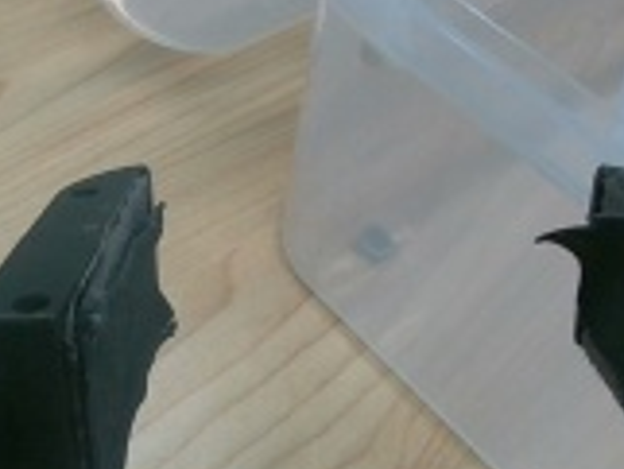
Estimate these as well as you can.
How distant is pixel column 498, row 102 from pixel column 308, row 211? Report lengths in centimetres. 8.0 centimetres
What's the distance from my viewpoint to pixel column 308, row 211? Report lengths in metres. 0.216 metres
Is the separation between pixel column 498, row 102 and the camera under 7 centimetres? nope
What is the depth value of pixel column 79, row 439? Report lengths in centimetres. 7.8 centimetres
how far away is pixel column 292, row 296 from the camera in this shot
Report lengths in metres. 0.230 metres
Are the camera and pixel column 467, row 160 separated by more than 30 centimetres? nope
